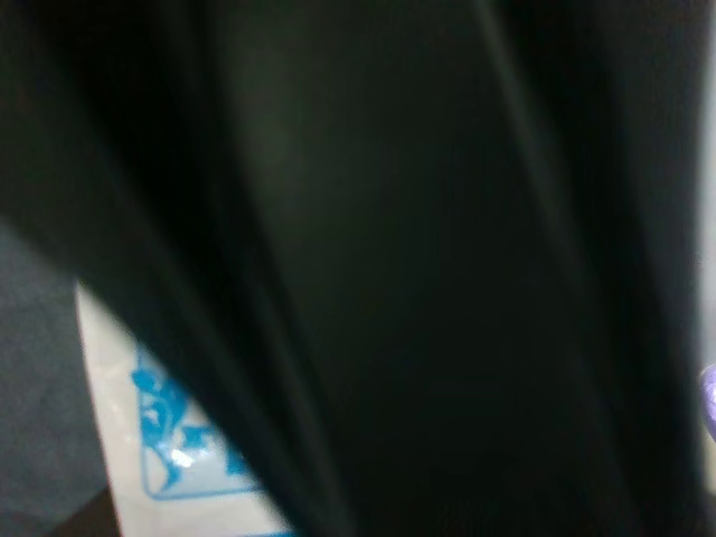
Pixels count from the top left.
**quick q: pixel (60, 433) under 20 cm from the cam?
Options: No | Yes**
No

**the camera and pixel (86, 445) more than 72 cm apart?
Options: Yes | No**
No

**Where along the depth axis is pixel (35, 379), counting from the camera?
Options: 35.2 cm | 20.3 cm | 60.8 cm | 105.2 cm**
35.2 cm

